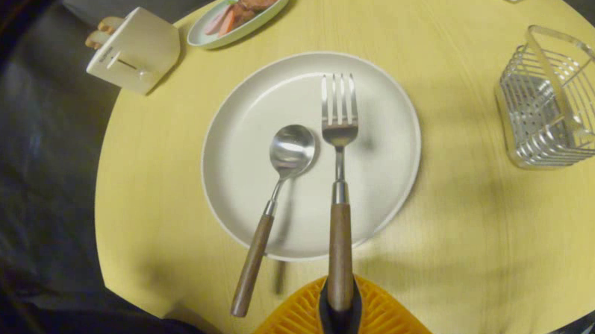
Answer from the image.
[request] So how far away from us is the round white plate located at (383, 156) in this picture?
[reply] 19.7 cm
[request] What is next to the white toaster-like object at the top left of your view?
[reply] A pale dish with some reddish food on it is next to it.
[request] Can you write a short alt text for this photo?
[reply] A gripper holds cutlery above a table with a pale plate, a wire basket and a toy-like toaster on it.
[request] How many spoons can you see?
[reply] There is one spoon.
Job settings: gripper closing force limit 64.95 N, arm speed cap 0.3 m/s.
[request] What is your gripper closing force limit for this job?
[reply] The gripper closing force limit is 64.95 N.
